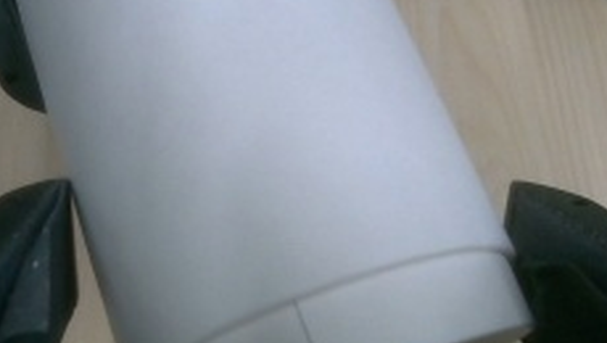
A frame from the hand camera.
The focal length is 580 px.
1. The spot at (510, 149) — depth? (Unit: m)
0.274 m
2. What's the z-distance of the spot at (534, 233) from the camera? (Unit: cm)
9.2 cm
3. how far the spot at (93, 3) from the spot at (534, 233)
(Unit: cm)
8.0 cm
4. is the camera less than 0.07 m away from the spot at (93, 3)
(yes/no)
No
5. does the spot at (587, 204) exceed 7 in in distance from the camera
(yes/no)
No
